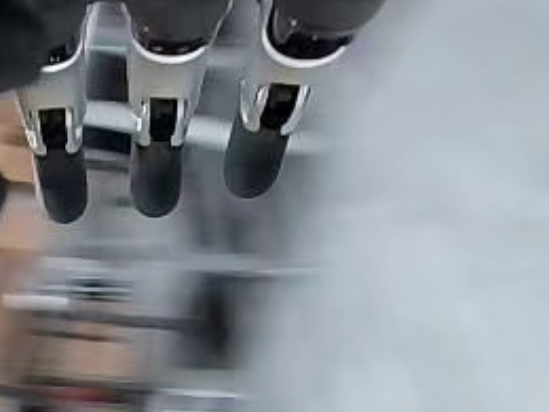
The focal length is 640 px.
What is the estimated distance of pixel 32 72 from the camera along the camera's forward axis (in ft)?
0.20

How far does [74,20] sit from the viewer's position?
7.0 centimetres

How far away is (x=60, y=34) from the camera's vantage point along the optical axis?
0.219 feet

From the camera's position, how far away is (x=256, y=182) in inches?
7.35

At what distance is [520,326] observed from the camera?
38.07 inches

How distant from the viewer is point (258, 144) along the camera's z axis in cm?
16.2

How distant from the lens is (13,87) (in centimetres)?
6.0

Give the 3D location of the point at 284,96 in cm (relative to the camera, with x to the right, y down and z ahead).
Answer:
(0.1, -2.3, 14.3)

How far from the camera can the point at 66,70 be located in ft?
0.40

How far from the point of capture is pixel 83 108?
141 millimetres
